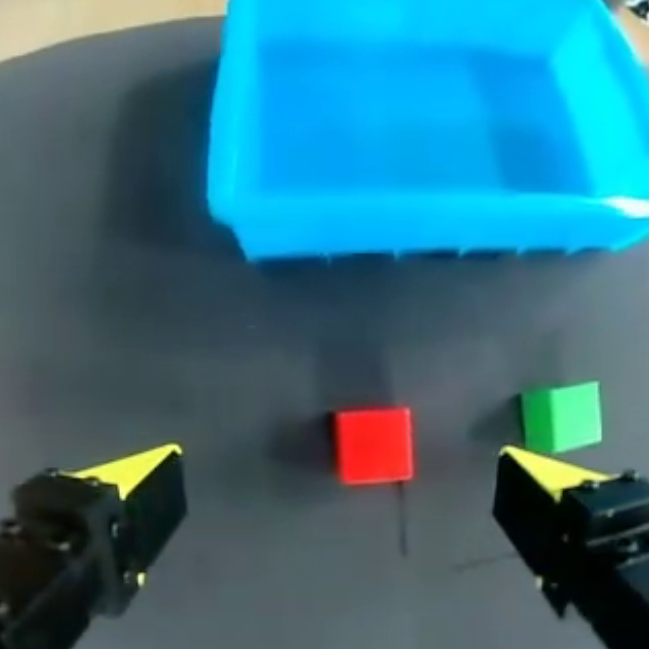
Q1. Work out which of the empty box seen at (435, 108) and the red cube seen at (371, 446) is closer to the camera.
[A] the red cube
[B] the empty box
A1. [A] the red cube

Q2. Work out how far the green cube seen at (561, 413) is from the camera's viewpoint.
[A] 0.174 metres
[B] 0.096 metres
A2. [A] 0.174 metres

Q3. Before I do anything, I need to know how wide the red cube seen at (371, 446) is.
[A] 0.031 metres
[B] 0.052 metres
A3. [A] 0.031 metres

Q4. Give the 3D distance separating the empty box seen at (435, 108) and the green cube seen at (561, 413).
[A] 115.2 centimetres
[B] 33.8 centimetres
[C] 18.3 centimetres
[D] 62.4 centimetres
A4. [C] 18.3 centimetres

